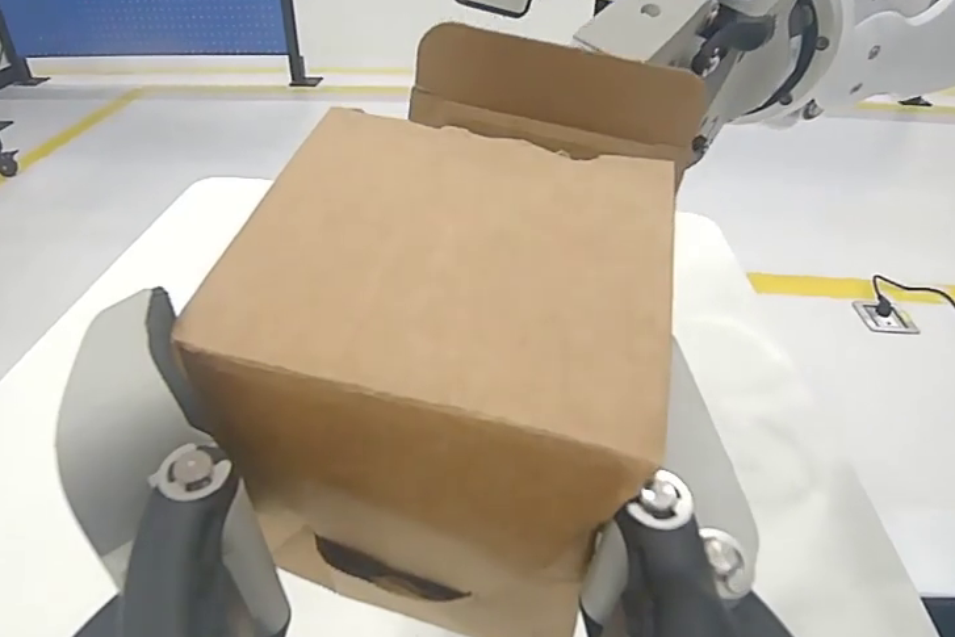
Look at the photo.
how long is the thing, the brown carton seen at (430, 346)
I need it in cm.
12.2

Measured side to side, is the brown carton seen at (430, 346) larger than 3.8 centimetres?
yep

